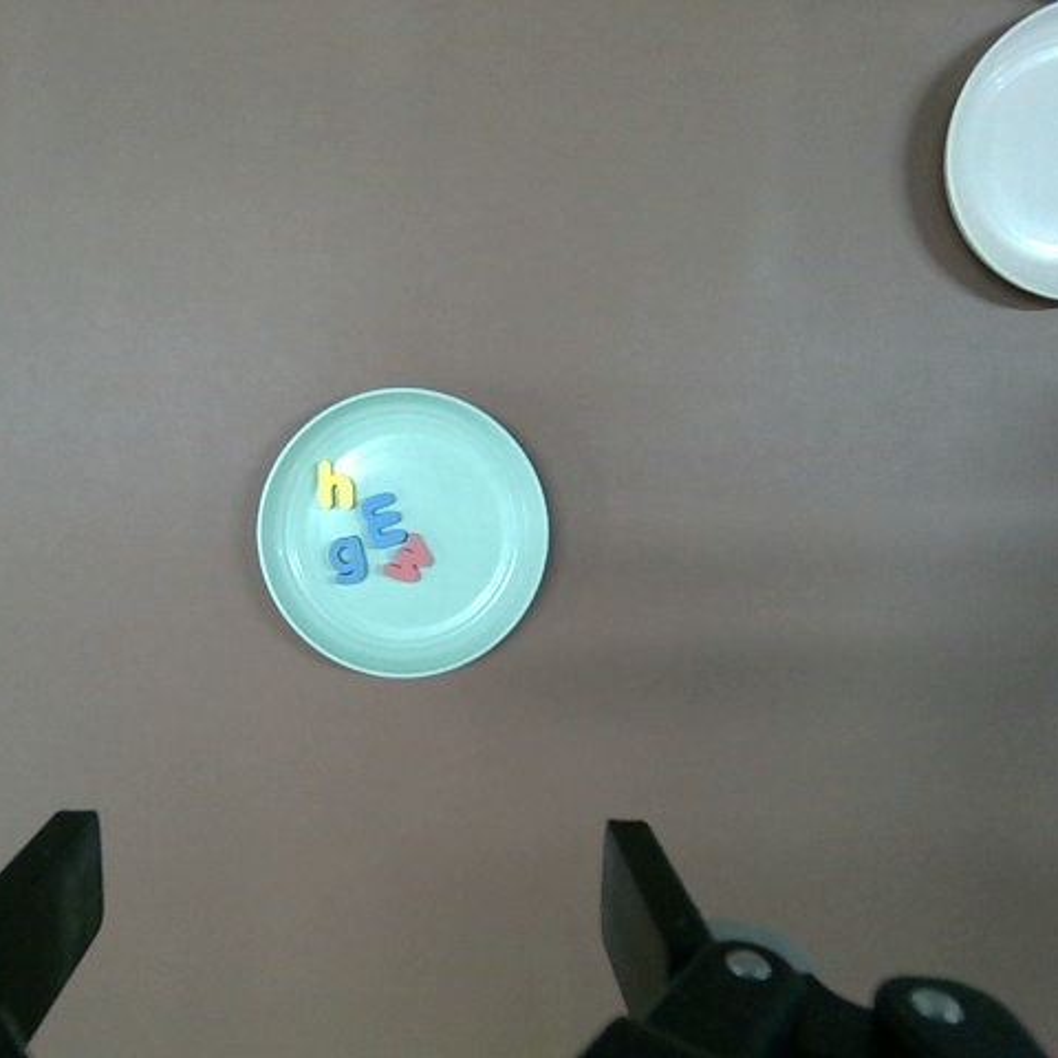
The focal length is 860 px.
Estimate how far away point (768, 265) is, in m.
0.598
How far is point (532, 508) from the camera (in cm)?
59.0
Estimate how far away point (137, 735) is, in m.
0.623
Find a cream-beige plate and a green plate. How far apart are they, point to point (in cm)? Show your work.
Cream-beige plate: at (1039, 144), depth ≈ 58.5 cm
Green plate: at (474, 622), depth ≈ 60.3 cm
Gap in the image plane ≈ 51.0 cm
Depth gap = 60.3 - 58.5 = 1.8 cm
Distance = sqrt(gap in the image plane^2 + depth gap^2) = sqrt(51.0^2 + 1.8^2) = 51.0 cm
